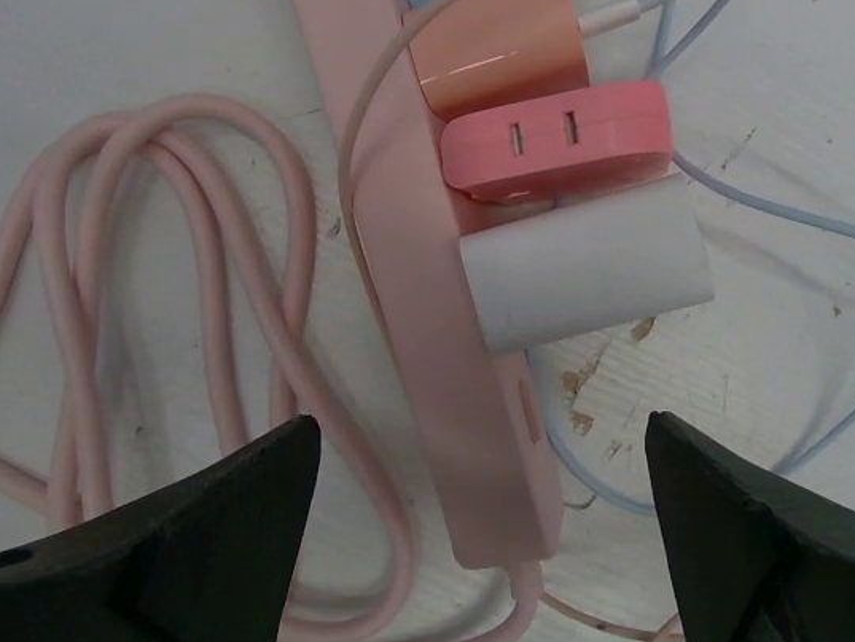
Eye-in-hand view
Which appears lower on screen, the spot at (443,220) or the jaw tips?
the jaw tips

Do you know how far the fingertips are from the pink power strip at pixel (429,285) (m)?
approximately 0.038 meters

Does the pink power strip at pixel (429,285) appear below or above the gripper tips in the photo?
above

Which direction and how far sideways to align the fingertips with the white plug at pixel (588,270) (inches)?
1.0 inches to the right

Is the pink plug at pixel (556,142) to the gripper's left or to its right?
right

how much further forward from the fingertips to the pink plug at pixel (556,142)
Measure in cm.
approximately 4.2 centimeters

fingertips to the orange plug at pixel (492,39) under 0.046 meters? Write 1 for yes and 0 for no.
0

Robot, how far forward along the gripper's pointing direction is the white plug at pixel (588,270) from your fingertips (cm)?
approximately 2.5 centimeters

